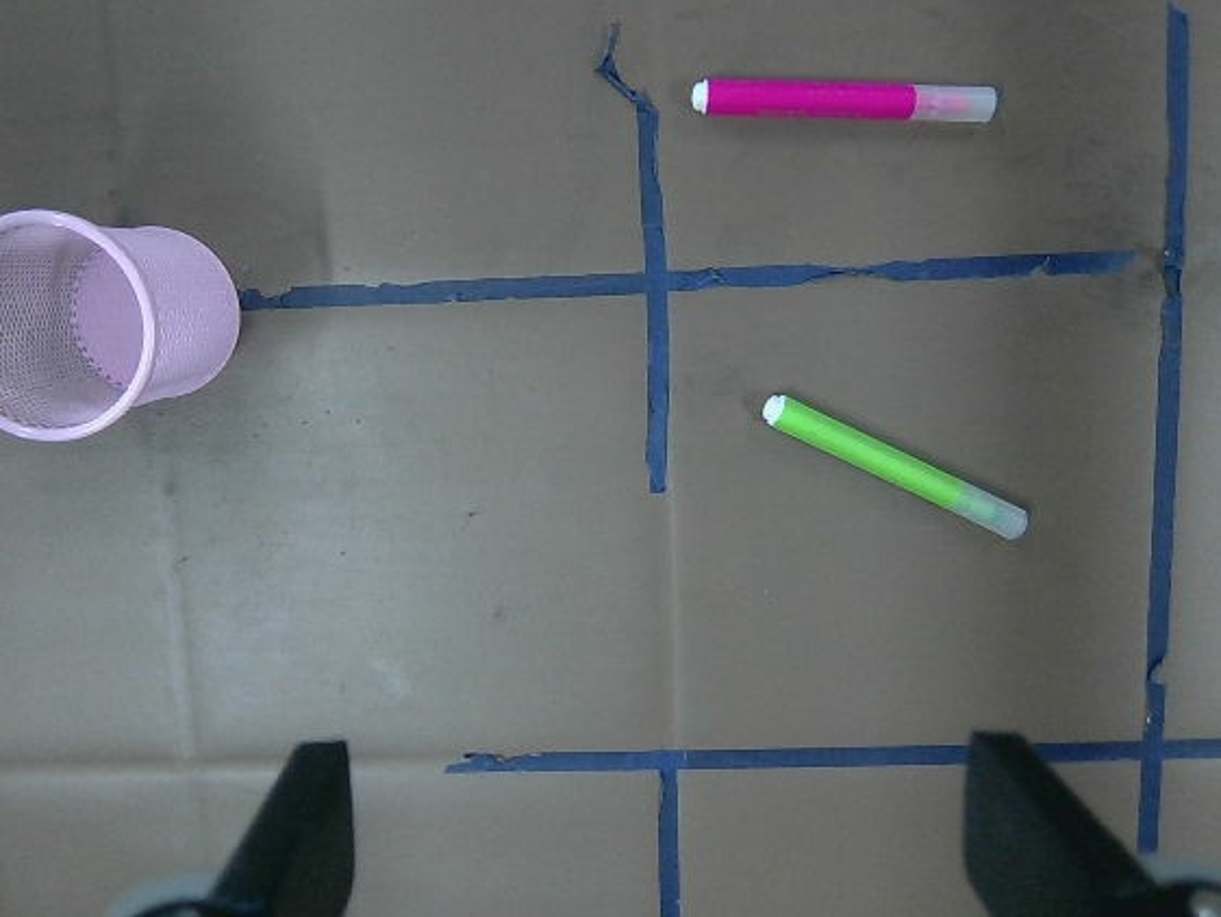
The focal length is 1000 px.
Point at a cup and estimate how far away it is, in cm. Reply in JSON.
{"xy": [85, 324], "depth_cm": 48.0}
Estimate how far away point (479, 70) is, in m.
0.46
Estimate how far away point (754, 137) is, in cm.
46.3
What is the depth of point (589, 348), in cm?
47.9
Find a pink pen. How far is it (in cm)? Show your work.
Location: (846, 98)
Edges: (689, 96), (996, 104)
Apparent span = √((996 - 689)² + (104 - 96)²) = 307 px
True span ≈ 13.6 cm
Depth = focal length × true span / apparent span = 1000 × 13.6 / 307 = 44.3 cm
